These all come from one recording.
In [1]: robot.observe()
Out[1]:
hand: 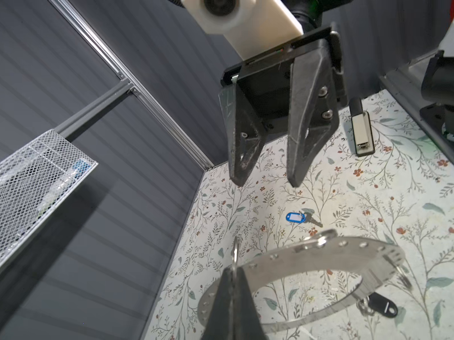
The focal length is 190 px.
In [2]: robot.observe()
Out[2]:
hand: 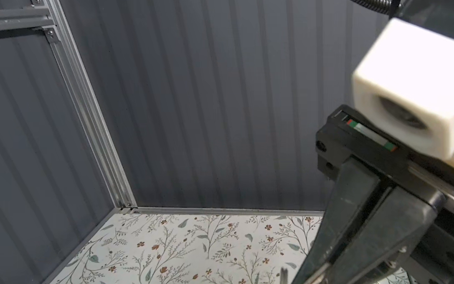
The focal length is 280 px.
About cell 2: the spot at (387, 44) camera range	2.9 inches
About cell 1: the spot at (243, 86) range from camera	6.5 inches
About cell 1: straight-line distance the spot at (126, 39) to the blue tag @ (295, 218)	29.6 inches
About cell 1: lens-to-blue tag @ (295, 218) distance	17.5 inches
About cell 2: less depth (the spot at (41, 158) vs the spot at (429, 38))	the spot at (429, 38)
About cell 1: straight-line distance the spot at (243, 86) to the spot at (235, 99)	0.7 inches
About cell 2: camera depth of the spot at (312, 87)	23.3 inches
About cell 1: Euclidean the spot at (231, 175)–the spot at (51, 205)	16.2 inches
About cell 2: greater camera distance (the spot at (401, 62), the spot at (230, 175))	the spot at (230, 175)
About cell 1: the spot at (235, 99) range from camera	6.2 inches
